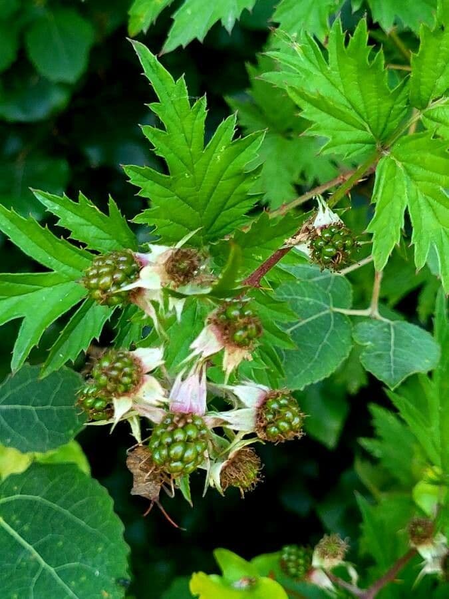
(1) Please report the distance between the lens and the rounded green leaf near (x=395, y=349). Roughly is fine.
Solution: 28 cm
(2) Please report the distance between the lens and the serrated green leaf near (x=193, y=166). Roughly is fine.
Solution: 23 cm
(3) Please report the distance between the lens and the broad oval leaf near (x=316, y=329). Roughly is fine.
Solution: 29 cm
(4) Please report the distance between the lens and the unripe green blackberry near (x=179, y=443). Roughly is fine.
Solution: 20 cm
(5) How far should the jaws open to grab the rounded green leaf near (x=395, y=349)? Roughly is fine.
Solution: 2 cm
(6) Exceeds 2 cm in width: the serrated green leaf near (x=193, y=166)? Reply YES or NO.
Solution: YES
